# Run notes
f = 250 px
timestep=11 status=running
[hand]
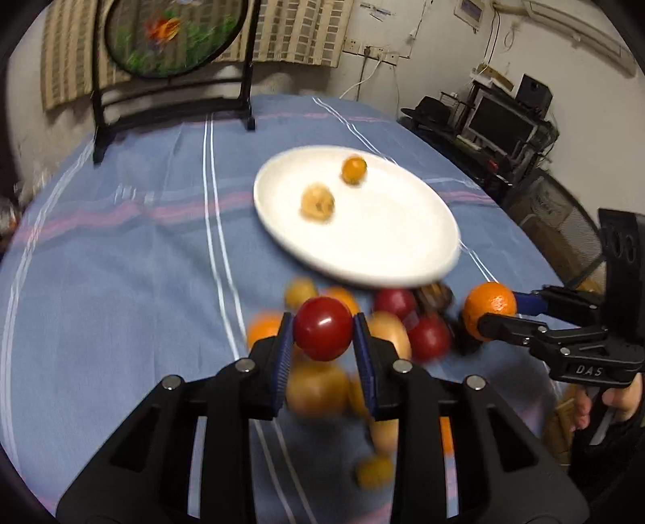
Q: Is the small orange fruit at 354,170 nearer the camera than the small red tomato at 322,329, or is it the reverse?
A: the small red tomato
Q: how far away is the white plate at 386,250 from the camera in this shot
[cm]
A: ~27.1 centimeters
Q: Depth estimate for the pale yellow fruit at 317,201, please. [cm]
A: ~25.8 centimeters
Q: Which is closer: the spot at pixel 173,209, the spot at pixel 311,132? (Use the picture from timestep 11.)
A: the spot at pixel 173,209
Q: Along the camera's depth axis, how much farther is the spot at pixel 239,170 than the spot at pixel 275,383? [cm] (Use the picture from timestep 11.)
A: ~25.9 centimeters
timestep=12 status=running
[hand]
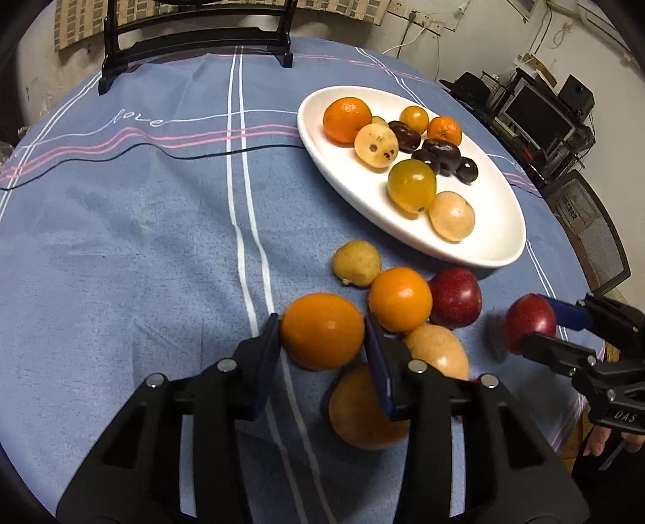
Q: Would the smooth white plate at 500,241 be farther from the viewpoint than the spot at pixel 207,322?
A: yes
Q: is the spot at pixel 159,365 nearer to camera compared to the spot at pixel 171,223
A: yes
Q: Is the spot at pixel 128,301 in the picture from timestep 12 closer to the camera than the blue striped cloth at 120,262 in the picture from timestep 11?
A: yes
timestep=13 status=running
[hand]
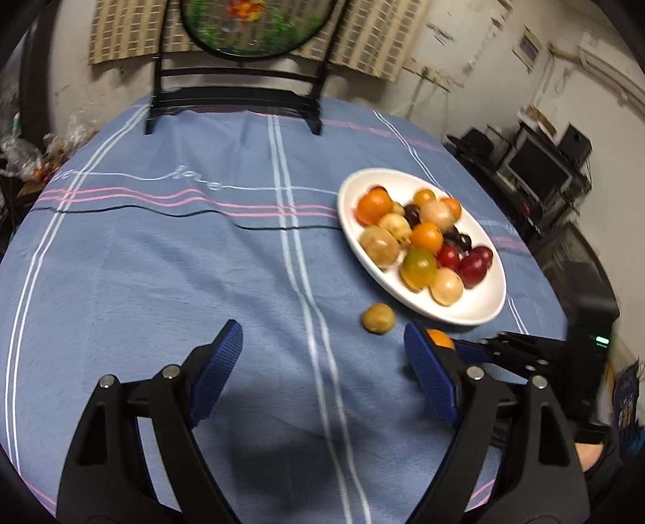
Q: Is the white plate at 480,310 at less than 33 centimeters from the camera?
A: yes
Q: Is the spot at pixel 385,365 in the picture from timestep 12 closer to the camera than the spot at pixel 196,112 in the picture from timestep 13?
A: yes
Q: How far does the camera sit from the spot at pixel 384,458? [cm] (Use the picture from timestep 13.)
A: ~13.7 centimeters
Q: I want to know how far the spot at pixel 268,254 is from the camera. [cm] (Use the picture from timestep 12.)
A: ~14.1 centimeters
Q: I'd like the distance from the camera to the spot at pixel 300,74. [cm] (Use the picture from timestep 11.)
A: ~95.2 centimeters
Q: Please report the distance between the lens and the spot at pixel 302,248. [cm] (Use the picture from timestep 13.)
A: ~25.2 centimeters
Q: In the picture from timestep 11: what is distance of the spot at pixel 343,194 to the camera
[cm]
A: ~32.6 centimeters
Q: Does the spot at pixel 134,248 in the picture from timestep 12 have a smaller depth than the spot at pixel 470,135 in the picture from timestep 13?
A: yes
